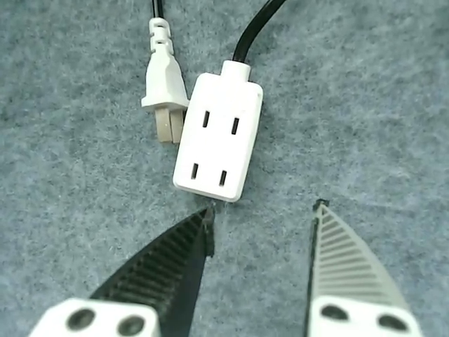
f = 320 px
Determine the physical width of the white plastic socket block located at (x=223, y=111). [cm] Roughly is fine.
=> Around 3 centimeters across.
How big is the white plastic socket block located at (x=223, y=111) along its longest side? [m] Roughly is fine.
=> Approximately 0.05 meters.
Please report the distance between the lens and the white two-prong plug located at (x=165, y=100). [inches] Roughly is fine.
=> It's about 5 inches away.
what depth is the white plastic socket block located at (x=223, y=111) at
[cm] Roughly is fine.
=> That's 13 centimeters.
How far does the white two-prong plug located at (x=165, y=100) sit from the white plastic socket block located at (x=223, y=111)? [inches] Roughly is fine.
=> Estimated: 1 inch.
